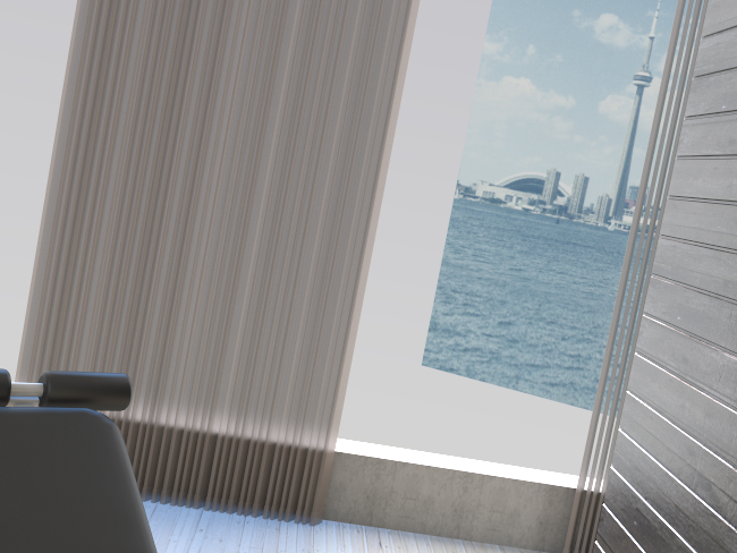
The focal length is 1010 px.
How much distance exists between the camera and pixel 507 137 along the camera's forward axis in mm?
33849

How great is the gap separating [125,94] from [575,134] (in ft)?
100

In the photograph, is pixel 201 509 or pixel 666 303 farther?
pixel 201 509

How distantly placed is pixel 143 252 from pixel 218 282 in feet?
0.90

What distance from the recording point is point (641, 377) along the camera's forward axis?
3081 millimetres

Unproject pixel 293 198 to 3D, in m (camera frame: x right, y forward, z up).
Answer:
(-0.26, 3.55, 0.27)

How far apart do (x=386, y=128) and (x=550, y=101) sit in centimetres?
3072

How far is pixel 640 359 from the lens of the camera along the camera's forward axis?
10.2ft

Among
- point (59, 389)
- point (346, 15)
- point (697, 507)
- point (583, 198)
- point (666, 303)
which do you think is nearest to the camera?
point (59, 389)

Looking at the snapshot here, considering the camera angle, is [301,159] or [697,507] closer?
[697,507]

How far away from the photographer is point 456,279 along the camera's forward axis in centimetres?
3471

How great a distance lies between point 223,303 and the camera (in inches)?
140

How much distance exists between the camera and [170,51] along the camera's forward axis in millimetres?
3472

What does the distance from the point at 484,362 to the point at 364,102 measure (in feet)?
102

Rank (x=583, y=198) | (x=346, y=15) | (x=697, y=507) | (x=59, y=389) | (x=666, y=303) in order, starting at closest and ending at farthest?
(x=59, y=389)
(x=697, y=507)
(x=666, y=303)
(x=346, y=15)
(x=583, y=198)

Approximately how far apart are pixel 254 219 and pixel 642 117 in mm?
30124

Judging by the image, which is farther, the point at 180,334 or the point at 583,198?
the point at 583,198

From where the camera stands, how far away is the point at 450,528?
377 cm

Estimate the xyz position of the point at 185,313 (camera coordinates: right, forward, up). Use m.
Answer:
(-0.63, 3.55, -0.13)

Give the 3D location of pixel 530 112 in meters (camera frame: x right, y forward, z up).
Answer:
(5.43, 33.49, 5.52)

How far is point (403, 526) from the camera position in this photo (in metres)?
3.76

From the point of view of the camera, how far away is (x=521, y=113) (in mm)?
33636

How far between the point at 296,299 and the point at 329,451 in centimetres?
56
